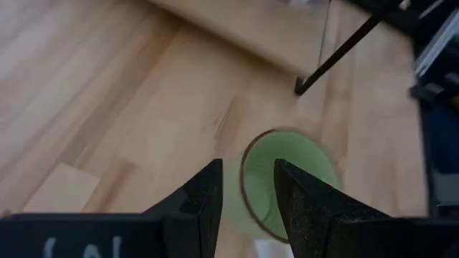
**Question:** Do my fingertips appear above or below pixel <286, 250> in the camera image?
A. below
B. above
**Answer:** B. above

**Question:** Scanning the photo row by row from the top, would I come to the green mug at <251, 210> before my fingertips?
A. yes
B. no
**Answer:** B. no

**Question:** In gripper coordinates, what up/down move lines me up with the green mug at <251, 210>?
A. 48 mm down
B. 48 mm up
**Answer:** A. 48 mm down

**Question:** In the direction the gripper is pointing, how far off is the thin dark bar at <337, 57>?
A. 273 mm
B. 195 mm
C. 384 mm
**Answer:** B. 195 mm

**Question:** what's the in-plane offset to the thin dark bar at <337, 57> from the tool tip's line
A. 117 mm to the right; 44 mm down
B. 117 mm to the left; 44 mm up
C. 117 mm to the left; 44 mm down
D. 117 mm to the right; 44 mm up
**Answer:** D. 117 mm to the right; 44 mm up

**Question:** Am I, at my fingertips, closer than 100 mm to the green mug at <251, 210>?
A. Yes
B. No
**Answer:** A. Yes

